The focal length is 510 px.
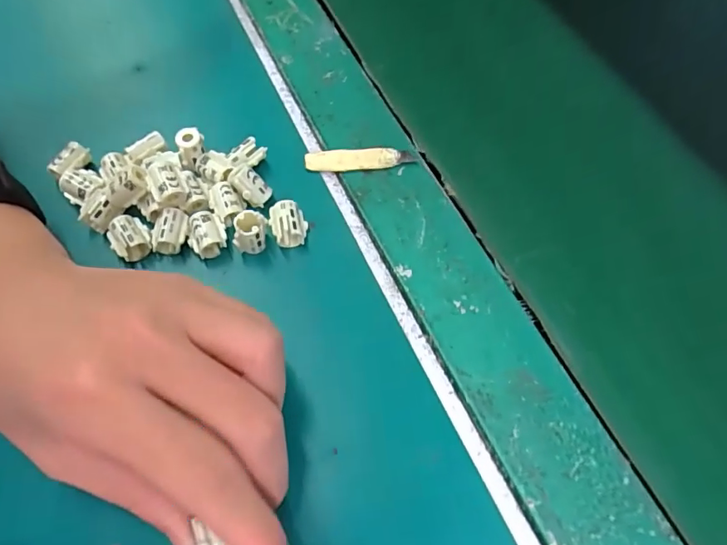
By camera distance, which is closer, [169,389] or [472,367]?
[169,389]

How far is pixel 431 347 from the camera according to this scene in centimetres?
25.2

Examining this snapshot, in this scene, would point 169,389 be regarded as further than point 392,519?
No

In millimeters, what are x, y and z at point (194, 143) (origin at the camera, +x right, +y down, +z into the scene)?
(-92, -71, 273)

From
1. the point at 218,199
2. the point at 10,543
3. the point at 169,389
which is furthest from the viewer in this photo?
the point at 218,199

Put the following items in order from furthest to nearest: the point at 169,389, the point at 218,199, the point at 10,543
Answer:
the point at 218,199 > the point at 10,543 > the point at 169,389

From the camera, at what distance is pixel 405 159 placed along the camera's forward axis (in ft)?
0.977

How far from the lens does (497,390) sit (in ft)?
0.790

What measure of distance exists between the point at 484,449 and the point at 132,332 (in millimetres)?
157

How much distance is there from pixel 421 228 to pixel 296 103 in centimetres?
11.7

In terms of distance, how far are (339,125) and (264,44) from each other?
0.083 m

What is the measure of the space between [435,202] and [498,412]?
0.114 m

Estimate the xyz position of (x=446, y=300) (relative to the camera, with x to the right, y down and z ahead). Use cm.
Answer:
(4.1, 1.4, 26.1)

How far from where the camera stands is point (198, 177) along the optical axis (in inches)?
11.03

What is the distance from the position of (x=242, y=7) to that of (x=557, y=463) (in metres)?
0.343

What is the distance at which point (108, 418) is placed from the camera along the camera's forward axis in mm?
150

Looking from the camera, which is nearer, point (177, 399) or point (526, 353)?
point (177, 399)

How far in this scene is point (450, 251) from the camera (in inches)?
10.75

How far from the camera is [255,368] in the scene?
0.586ft

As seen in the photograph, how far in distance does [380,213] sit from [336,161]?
41 millimetres

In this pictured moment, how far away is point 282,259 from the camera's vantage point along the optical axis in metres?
0.272

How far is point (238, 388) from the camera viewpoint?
174 mm

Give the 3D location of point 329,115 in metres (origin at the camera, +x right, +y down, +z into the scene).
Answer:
(-0.021, -0.098, 0.317)
